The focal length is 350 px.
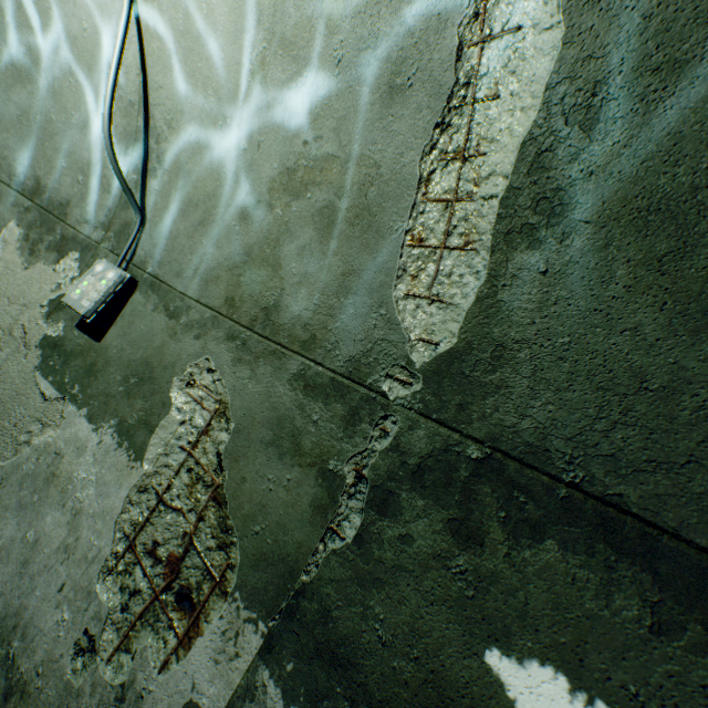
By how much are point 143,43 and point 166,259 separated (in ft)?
4.26

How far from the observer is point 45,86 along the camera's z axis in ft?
8.55

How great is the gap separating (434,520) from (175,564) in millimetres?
1168

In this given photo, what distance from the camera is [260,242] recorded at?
197 cm

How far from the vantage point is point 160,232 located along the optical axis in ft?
8.05

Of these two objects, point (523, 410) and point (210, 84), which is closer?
point (523, 410)

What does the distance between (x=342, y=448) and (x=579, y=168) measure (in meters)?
1.17

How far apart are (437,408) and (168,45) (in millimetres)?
2617

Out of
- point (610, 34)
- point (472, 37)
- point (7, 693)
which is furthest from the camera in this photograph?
point (7, 693)

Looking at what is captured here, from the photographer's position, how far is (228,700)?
3.80 feet

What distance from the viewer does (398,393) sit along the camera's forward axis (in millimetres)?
1312

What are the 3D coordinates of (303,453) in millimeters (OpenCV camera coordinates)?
(-206, 406, 1451)

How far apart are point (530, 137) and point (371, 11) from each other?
33.2 inches

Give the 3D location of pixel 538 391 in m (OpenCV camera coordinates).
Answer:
(0.53, 0.11, 1.02)

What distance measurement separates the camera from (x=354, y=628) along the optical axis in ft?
3.51

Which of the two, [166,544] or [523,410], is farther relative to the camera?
[166,544]

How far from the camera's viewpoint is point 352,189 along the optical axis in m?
1.57

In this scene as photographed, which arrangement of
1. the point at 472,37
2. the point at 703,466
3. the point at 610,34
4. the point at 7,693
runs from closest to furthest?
the point at 703,466 < the point at 610,34 < the point at 472,37 < the point at 7,693

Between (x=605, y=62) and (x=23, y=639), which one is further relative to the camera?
(x=23, y=639)

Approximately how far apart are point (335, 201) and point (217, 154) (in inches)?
40.6

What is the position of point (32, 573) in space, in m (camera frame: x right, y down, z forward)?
(-1.67, 1.14, 1.84)

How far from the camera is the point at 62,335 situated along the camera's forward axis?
2.54 metres

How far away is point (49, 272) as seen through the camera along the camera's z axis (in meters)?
2.70
